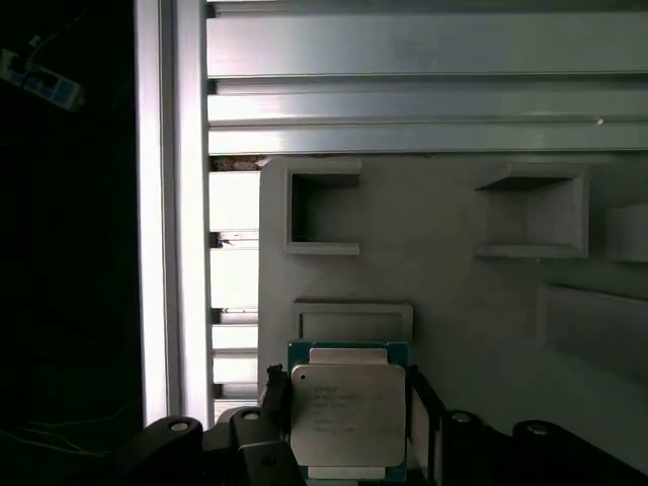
**Along the viewing direction, how far away is the point at (169, 213) in cm? Digits only.**
21.0

**farther from camera: the point at (569, 385) than the point at (93, 412)? Yes or no?**
no

**Depth estimate for the point at (630, 55), please. (in cm) Digits only.**
20.4

**How far is the point at (169, 213) located from the point at (630, 55) in cm? Digits only.**
25.2

**The point at (312, 224) — depth in cm? Digits only.**
20.2

**Depth of the point at (577, 57) from the viewer in cm? Digits only.**
20.4

**distance camera the point at (515, 369)
(in cm) Digits only.**
20.2

**I need the actual distance from the point at (577, 57) to the point at (515, 369), not the on-screen one. (in cm) Digits only.**
16.3

